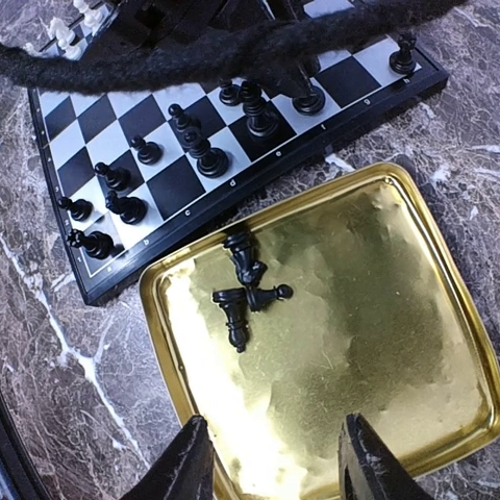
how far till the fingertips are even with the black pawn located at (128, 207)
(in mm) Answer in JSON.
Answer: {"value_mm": 130}
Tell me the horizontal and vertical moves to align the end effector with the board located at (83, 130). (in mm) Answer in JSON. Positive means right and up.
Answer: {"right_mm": -147, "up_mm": 68}
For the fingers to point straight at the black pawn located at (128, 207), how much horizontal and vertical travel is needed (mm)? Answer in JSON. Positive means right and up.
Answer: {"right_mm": -89, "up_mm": 24}
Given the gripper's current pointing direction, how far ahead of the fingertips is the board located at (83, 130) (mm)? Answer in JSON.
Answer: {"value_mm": 190}
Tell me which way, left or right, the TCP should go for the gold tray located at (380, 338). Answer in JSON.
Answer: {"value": "right"}
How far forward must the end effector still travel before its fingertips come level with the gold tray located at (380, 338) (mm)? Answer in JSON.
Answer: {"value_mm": 87}
